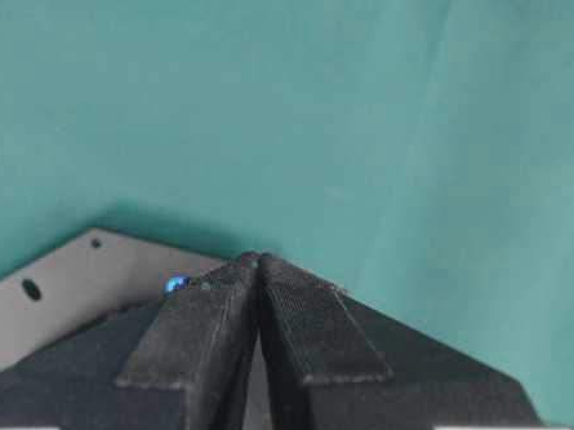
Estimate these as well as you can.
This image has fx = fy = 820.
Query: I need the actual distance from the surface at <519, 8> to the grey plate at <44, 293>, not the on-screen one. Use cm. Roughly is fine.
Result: 30
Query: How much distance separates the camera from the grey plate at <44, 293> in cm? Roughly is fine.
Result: 45
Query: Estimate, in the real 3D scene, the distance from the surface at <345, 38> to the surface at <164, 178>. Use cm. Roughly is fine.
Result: 12
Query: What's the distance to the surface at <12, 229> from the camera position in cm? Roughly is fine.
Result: 45
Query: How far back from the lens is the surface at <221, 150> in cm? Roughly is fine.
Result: 45
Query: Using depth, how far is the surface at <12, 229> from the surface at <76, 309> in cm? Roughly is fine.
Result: 6
